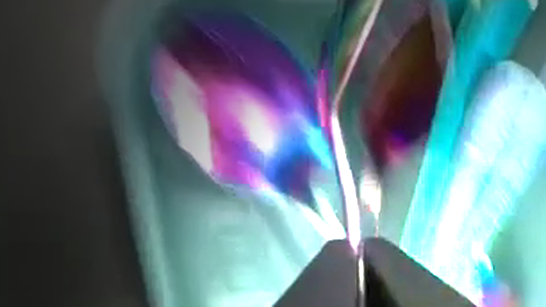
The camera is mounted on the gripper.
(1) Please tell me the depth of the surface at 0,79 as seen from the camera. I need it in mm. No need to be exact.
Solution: approx. 206 millimeters
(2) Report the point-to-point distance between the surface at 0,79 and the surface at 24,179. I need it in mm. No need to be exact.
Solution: approx. 36 millimeters
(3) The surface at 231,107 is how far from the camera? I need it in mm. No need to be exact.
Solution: approx. 176 millimeters
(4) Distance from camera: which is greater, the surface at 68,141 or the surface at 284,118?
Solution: the surface at 68,141
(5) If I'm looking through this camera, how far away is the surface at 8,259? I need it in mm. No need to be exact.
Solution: approx. 199 millimeters
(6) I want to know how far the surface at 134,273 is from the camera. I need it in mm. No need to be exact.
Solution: approx. 210 millimeters
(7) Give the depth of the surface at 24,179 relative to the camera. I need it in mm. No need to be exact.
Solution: approx. 204 millimeters
